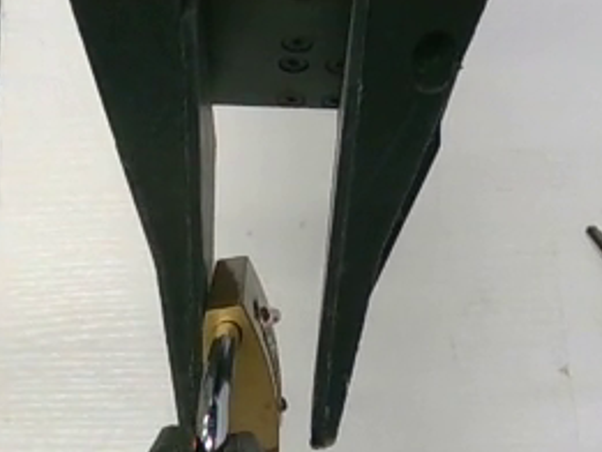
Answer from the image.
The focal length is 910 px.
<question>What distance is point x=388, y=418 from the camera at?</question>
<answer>362 mm.</answer>
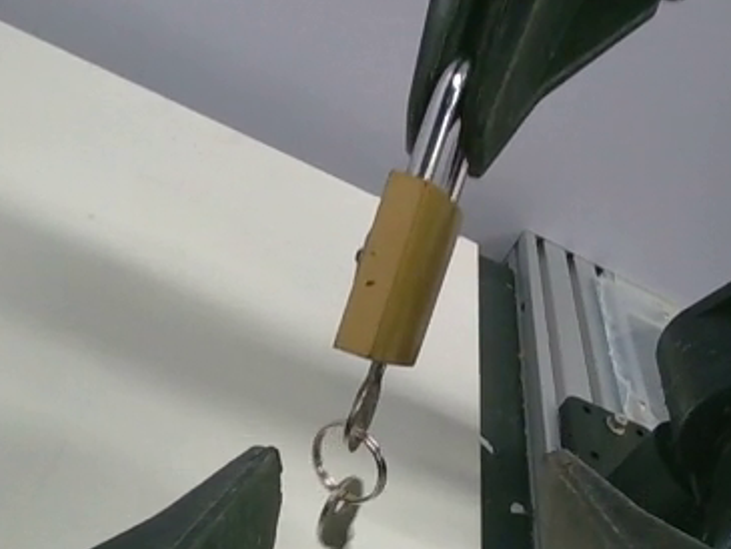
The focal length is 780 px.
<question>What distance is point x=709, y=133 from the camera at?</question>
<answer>606 mm.</answer>
